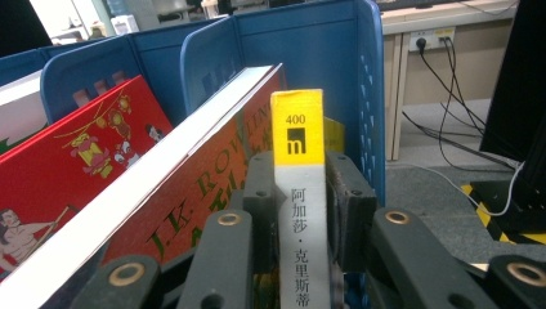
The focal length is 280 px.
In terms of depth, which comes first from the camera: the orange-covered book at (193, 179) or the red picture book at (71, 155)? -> orange-covered book
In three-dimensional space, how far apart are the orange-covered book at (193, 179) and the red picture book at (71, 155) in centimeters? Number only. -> 8.1
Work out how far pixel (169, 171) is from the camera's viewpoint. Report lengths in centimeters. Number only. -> 8.8
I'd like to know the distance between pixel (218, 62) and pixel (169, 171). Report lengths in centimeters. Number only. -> 9.4
